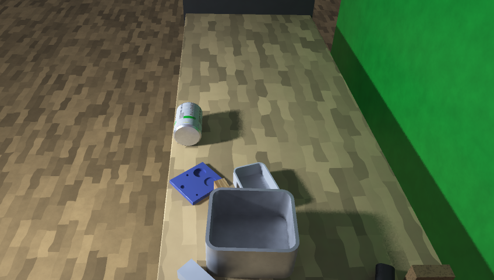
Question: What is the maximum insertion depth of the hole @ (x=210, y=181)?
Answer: 3 mm

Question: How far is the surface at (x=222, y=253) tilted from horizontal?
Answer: 88°

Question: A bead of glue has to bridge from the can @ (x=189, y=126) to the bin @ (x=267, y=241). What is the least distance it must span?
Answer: 239 mm

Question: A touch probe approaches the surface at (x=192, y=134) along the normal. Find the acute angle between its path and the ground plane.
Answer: 0°

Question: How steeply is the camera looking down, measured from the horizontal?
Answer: 40°

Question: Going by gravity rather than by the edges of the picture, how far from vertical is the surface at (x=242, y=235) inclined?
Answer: 90°

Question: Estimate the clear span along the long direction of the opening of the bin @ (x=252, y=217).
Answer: 162 mm

